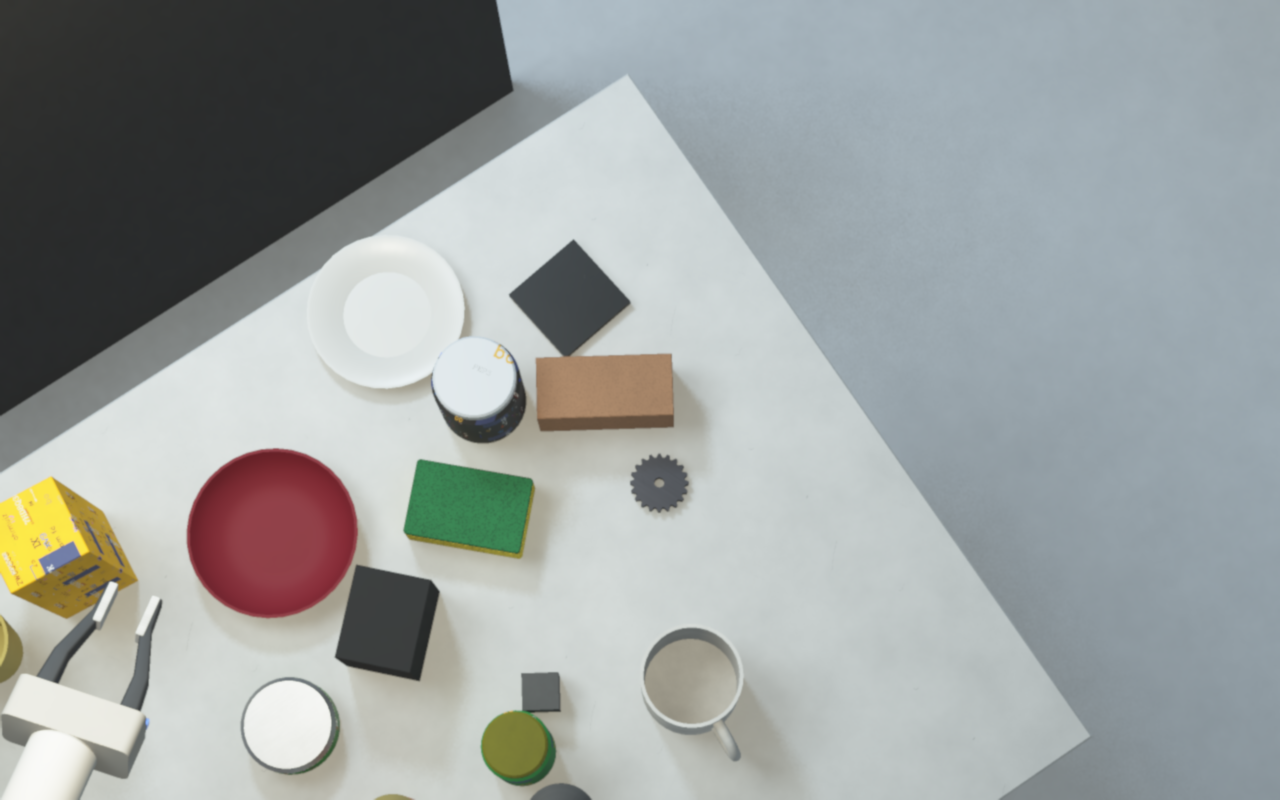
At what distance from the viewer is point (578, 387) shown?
213.7 centimetres

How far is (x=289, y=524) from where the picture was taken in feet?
7.130

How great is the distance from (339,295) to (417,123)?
828mm

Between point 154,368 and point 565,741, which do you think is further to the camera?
point 154,368

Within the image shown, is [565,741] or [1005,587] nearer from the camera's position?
[565,741]

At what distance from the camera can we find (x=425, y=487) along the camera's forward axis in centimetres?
214.2

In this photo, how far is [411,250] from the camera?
2.213 m

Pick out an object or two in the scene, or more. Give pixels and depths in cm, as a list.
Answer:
- can (290, 726): 210.5 cm
- sponge (469, 508): 213.8 cm

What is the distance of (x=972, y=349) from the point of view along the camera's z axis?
3.034m

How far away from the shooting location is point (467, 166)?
309.1cm

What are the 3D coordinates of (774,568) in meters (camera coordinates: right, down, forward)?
(0.122, 0.153, 2.164)

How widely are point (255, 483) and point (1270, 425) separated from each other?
4.662 feet

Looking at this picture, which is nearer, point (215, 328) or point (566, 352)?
point (566, 352)

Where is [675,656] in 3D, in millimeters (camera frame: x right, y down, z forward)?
(32, 231, 2145)

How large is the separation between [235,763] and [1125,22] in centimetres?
162.7

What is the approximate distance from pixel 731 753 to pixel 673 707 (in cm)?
9.9

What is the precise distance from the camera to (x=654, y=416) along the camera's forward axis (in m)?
2.137

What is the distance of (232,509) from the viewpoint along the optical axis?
2174mm
